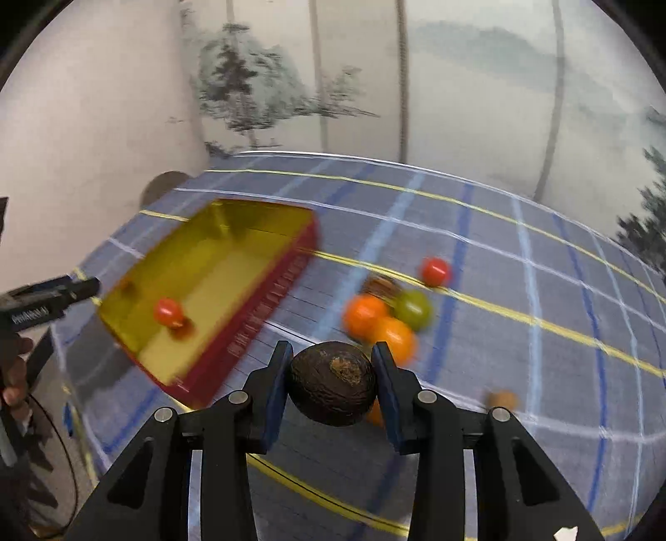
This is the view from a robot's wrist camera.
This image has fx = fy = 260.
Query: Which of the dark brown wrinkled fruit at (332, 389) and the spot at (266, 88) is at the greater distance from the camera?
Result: spot at (266, 88)
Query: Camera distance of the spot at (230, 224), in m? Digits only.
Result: 0.353
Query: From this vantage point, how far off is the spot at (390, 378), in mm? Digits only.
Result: 87
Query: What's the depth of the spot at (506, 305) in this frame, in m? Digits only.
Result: 0.225
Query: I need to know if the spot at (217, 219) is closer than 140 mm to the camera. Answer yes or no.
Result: No
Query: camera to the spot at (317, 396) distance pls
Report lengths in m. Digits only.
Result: 0.091
